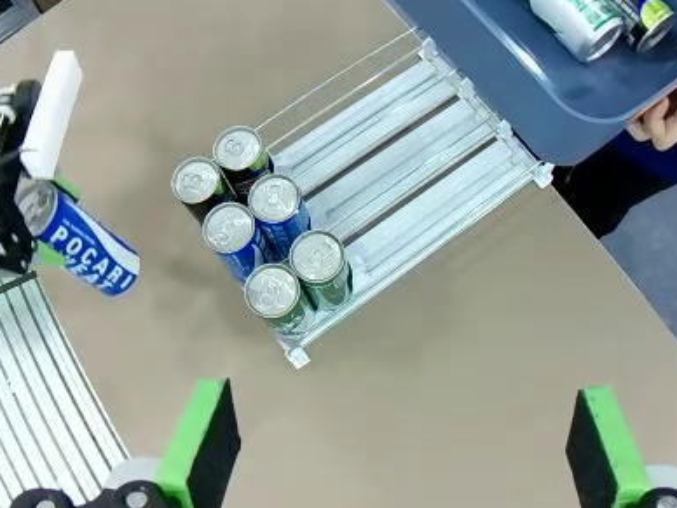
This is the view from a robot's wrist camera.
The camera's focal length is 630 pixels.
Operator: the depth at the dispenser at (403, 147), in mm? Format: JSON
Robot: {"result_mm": 758}
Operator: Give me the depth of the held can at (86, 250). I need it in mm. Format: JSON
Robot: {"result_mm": 496}
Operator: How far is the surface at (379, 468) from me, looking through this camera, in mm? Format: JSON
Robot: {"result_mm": 656}
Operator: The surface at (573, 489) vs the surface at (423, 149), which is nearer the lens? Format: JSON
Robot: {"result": "surface at (573, 489)"}
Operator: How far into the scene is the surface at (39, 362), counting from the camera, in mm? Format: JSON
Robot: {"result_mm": 851}
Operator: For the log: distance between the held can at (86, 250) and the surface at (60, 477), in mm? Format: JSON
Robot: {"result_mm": 486}
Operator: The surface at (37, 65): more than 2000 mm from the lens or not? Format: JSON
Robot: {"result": false}
